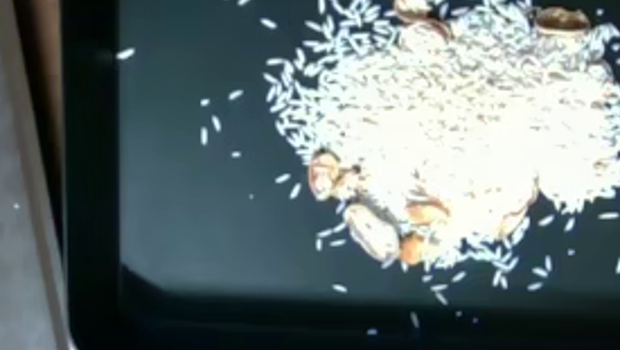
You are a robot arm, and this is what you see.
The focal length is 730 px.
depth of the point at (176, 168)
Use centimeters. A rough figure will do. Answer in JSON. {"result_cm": 30}
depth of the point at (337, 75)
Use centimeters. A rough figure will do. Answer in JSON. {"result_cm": 29}
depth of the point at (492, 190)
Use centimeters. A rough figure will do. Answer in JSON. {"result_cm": 29}
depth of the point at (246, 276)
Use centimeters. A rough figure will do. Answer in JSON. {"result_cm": 30}
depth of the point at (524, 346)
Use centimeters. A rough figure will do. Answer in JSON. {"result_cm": 31}
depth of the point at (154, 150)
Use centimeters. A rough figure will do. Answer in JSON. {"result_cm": 30}
